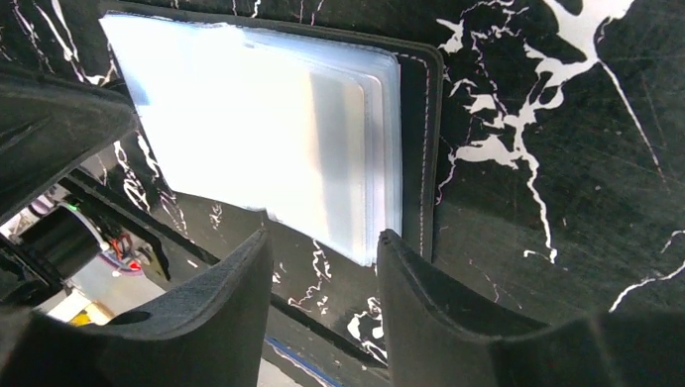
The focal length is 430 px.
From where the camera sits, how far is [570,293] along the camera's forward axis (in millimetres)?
154

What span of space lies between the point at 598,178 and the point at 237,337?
0.104 m

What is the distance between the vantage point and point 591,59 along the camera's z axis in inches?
4.02

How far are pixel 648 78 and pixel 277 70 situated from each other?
0.107 m

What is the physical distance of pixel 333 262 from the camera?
0.230m

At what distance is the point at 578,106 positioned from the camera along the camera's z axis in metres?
0.111

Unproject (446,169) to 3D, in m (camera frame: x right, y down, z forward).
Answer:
(0.035, -0.008, 0.148)

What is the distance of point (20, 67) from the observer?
0.508 feet

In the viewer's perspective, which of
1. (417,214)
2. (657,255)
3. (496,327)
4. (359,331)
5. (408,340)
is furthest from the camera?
(359,331)

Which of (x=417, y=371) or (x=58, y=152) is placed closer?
(x=417, y=371)

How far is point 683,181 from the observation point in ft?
0.358

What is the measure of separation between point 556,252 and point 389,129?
0.070m

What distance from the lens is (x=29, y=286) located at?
1.168 ft

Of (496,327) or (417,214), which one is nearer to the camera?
(496,327)

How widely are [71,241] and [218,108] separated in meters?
0.308

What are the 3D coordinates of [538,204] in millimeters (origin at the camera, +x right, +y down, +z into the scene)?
(62, 3, 137)

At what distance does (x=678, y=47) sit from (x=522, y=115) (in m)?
0.037

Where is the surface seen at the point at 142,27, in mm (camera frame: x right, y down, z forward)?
(-82, -68, 171)

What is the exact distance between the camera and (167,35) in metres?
0.167

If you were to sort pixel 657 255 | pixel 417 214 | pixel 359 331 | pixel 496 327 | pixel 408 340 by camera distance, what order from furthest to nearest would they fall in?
pixel 359 331, pixel 417 214, pixel 657 255, pixel 408 340, pixel 496 327

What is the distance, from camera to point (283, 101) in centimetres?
15.6

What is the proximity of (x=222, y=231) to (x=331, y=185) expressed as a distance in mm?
137

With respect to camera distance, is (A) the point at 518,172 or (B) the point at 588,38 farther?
(A) the point at 518,172
